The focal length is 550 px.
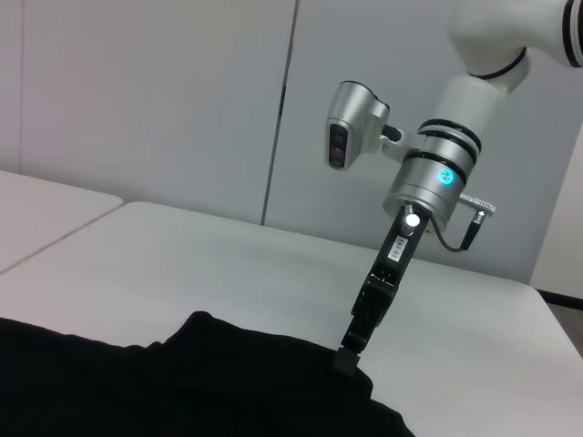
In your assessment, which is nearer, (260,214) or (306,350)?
(306,350)

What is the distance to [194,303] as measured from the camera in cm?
53.8

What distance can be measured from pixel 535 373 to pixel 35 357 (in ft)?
1.413

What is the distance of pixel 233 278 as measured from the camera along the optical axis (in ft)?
1.993

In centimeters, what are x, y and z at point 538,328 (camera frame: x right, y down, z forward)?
(28.0, 11.8, 61.9)

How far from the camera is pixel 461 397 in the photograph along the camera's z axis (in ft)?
1.521

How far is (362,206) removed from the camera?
775 mm

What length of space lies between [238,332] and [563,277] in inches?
78.95

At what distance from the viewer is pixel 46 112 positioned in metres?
0.801

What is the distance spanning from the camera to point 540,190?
2.413 ft

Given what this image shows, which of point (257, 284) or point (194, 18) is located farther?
point (194, 18)

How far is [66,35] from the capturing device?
2.509ft

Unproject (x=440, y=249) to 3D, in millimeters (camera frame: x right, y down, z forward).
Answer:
(216, 40, 775)

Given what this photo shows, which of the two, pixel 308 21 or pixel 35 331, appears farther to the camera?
pixel 308 21

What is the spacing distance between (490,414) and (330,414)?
5.59 inches

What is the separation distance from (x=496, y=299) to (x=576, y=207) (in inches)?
63.80

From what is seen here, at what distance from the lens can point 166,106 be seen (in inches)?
30.41

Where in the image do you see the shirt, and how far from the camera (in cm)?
(229, 381), 41.4 cm
